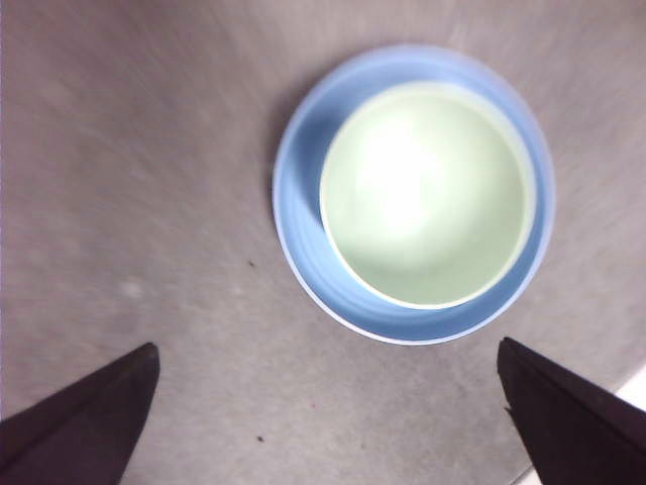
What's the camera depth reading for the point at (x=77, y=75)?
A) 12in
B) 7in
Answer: A
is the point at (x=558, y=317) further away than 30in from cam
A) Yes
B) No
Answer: B
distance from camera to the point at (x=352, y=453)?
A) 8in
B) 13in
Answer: B
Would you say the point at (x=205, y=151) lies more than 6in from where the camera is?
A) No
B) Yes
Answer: B
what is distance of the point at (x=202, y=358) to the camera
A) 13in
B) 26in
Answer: A
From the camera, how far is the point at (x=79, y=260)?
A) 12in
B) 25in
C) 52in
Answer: A
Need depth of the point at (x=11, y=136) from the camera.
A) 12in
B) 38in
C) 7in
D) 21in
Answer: A
